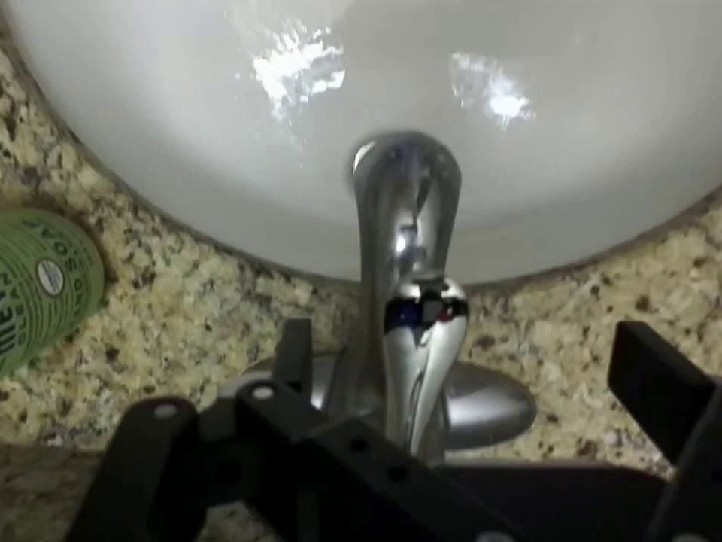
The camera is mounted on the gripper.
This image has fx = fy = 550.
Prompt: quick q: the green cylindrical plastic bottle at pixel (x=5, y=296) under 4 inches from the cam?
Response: Nope

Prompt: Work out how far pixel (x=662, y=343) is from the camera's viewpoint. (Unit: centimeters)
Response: 14.0 centimeters from the camera.

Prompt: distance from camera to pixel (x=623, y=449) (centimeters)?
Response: Somewhere near 29.4 centimeters.

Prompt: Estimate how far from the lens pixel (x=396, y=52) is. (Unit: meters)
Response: Pixel (x=396, y=52) sits about 0.258 meters away.

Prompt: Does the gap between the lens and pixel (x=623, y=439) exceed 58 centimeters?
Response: Nope

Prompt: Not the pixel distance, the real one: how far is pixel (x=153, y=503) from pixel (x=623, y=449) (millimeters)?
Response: It comes to 279 millimeters.

